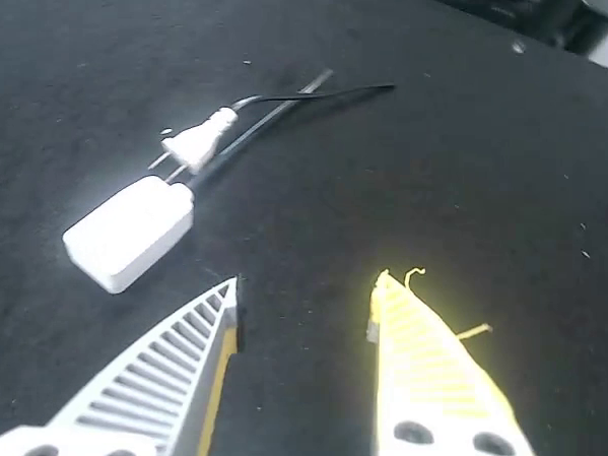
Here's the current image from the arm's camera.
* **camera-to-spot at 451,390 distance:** 3.5 inches
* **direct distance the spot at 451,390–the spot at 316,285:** 5.3 inches
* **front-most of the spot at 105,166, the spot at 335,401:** the spot at 335,401
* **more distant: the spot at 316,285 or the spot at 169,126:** the spot at 169,126
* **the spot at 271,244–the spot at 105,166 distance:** 3.8 inches
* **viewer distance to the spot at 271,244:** 9.1 inches
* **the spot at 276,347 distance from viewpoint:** 7.9 inches
